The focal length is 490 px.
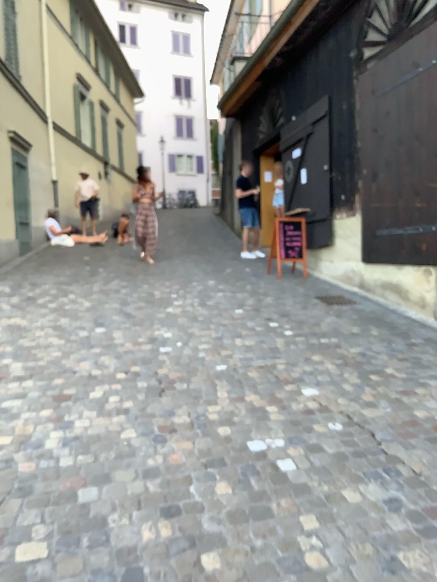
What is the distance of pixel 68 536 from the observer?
1.88 metres

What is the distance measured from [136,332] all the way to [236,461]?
2.36m

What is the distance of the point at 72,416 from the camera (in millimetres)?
2873

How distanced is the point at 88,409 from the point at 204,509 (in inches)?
46.3

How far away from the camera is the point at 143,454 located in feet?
8.08

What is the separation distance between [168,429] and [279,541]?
3.29 feet

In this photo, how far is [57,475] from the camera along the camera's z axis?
2.28 metres

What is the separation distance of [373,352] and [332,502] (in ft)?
6.95

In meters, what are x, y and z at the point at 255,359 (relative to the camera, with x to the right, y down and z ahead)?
(0.29, 0.59, 3.88)

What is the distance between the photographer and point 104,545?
6.04 feet

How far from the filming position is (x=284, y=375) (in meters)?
3.55

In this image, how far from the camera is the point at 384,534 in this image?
1922 mm

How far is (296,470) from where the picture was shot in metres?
2.34

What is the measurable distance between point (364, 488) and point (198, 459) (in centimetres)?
79

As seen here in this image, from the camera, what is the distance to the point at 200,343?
427 centimetres

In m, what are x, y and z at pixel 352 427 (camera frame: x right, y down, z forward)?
(0.76, 0.80, 2.75)

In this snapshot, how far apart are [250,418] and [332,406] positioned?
53cm

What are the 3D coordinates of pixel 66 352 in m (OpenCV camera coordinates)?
(-1.23, 0.55, 4.00)
